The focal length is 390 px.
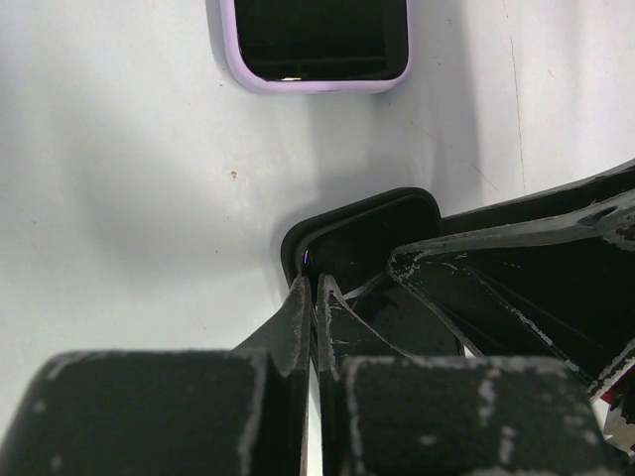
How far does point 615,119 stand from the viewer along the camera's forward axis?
9.22 inches

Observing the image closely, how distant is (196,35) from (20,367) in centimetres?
12.7

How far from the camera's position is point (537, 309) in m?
0.117

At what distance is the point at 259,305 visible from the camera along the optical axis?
15.8cm

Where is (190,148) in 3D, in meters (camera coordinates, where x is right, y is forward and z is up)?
(-0.046, 0.139, 0.031)

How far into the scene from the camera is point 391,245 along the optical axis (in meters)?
0.168

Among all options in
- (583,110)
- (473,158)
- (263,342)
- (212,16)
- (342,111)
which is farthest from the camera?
(583,110)

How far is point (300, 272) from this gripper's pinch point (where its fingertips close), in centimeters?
0.7

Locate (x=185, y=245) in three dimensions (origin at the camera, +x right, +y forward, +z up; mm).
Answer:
(-50, 143, -4)

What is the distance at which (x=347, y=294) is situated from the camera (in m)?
0.161

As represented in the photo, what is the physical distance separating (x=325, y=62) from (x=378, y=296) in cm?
9.6

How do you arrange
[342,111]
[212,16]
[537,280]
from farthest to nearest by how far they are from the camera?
[342,111]
[212,16]
[537,280]

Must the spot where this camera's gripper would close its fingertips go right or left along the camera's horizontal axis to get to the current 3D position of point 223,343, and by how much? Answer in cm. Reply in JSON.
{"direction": "left", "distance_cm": 3.7}

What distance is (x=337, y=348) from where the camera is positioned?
8.1 centimetres

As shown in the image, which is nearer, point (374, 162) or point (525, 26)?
point (374, 162)

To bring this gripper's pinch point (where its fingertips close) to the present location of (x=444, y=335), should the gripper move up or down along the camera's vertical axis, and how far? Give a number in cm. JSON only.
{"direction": "down", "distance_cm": 3.2}

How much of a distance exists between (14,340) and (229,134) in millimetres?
100

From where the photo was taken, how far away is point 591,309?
107 mm

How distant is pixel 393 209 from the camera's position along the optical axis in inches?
6.52

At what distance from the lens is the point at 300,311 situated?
106 mm

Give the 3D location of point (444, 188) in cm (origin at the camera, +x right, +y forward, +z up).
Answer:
(6.0, 18.8, 2.2)

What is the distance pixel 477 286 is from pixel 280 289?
3.00 inches

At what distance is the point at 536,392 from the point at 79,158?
140 millimetres

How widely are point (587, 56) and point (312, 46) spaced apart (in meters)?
0.174

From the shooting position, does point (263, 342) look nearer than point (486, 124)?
Yes

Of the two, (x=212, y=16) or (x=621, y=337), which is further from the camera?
(x=212, y=16)

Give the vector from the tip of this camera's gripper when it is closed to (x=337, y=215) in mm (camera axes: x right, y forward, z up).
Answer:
(9, 9, 25)
